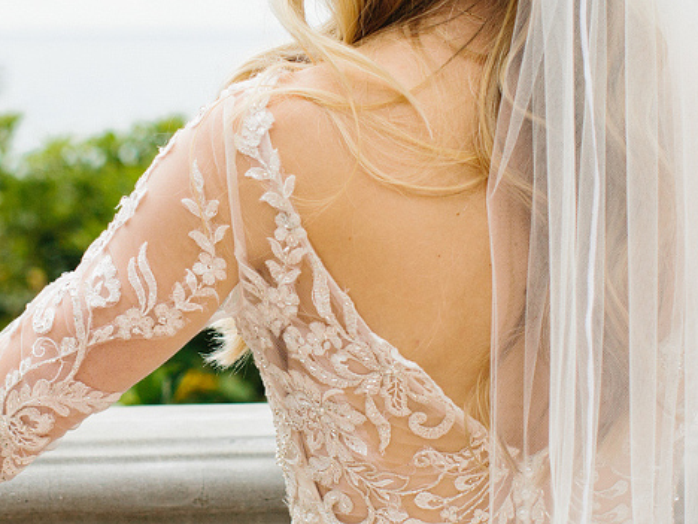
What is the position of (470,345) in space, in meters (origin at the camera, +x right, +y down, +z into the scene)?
(0.11, 0.08, 1.30)

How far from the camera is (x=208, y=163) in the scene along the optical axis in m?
1.22

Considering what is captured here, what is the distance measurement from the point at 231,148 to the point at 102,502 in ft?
1.53

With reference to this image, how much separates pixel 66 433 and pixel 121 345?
0.79ft

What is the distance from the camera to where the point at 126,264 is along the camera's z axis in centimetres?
123

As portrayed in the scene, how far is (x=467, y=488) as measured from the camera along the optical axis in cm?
136

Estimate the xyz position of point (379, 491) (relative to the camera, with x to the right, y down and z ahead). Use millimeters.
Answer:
(28, 224, 1358)

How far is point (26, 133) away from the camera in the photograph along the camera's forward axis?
438 centimetres

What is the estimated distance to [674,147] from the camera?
131 cm

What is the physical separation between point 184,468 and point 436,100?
19.9 inches

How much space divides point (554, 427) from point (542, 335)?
0.28 feet

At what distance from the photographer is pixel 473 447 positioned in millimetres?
1344

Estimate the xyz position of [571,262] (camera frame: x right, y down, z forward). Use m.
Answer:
(0.20, 0.00, 1.27)

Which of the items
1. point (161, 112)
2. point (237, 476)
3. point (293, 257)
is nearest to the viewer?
point (293, 257)

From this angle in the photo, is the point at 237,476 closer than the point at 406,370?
No

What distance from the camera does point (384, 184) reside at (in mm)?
1233

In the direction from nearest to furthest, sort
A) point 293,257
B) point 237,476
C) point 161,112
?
point 293,257 < point 237,476 < point 161,112

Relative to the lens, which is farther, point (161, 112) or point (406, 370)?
point (161, 112)

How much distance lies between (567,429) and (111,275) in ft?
1.45

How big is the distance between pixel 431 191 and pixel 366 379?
189mm

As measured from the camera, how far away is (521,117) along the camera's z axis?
1256 millimetres

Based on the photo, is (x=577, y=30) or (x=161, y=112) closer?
(x=577, y=30)

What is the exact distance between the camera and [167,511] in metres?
1.49
